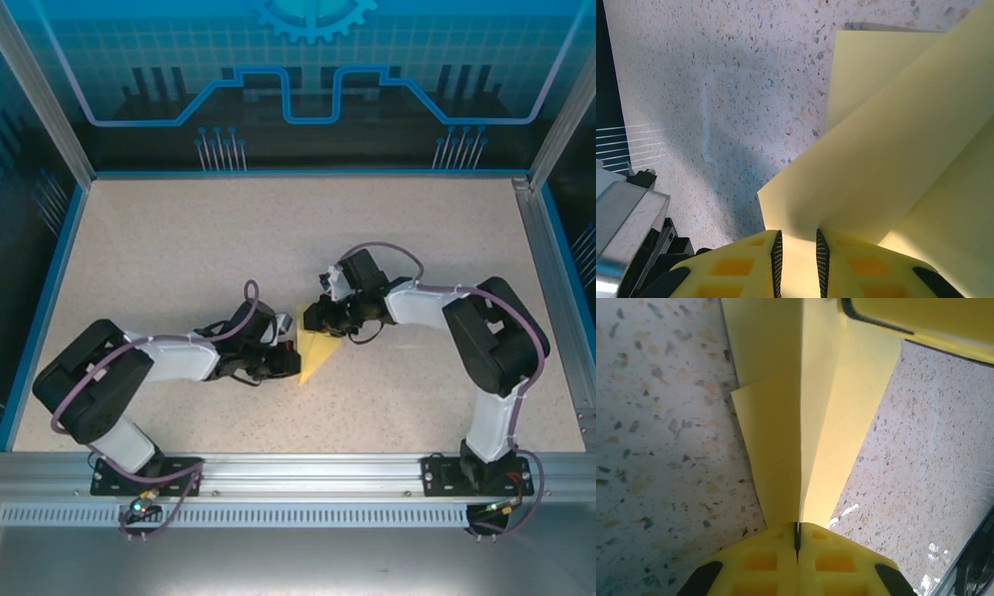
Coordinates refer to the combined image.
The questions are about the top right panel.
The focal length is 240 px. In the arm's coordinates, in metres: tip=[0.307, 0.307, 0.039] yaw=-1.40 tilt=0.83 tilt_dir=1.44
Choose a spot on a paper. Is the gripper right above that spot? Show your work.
Paper: pixel (894, 156)
Where the gripper would land: (822, 228)
Offset right in the image ≈ 0.022 m
Offset up in the image ≈ 0.034 m
Image right, in the arm's axes = (cos(yaw), sin(yaw)) = (cos(-1.40), sin(-1.40)) = (0.170, -0.985)
Image up, in the arm's axes = (-sin(yaw), cos(yaw)) = (0.985, 0.170)
Move = offset right * image right + offset up * image up = 0.022 * (0.170, -0.985) + 0.034 * (0.985, 0.170) = (0.037, -0.016) m
New position = tip + move = (0.307, 0.307) + (0.037, -0.016) = (0.344, 0.291) m
Distance to move = sqrt(0.037^2 + (-0.016)^2) = 0.040 m
Lined up (within 0.02 m)? 0.040 >= 0.02, so no
